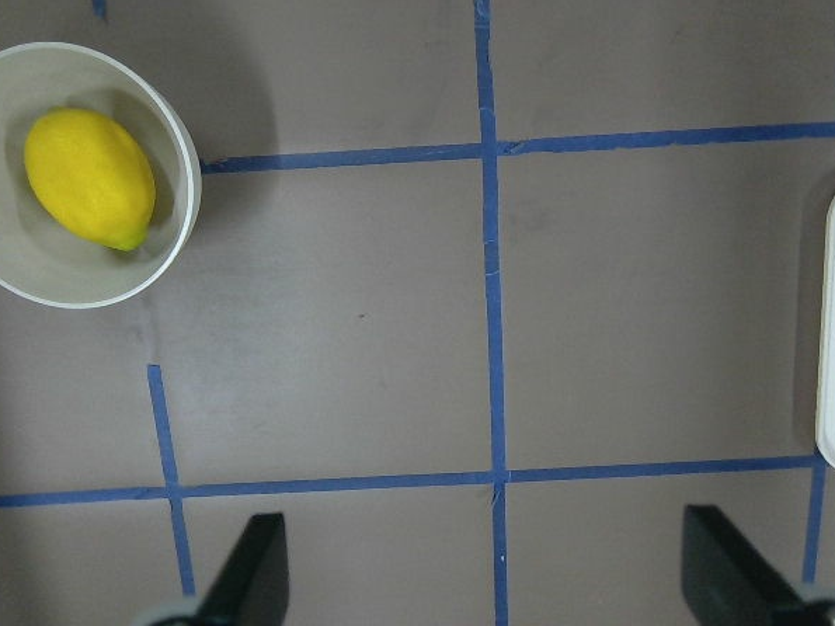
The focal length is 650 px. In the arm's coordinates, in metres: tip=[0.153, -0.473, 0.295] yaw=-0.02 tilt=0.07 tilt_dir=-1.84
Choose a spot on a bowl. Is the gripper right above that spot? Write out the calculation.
Bowl: at (51, 267)
Spot straight below the gripper: (458, 301)
Gap right in the picture ≈ -0.260 m
Gap up in the picture ≈ 0.034 m
Picture right, in the arm's axes = (cos(yaw), sin(yaw)) = (cos(-0.02), sin(-0.02)) = (1.000, -0.020)
Picture up, in the arm's axes = (-sin(yaw), cos(yaw)) = (0.020, 1.000)
Move = gap right × picture right + gap up × picture up = -0.260 × (1.000, -0.020) + 0.034 × (0.020, 1.000) = (-0.259, 0.039) m
Goal = tip + move = (0.153, -0.473) + (-0.259, 0.039) = (-0.106, -0.434) m
Distance to move = √((-0.259)² + 0.039²) = 0.262 m
Lined up (within 0.02 m)? 0.262 ≥ 0.02, so no
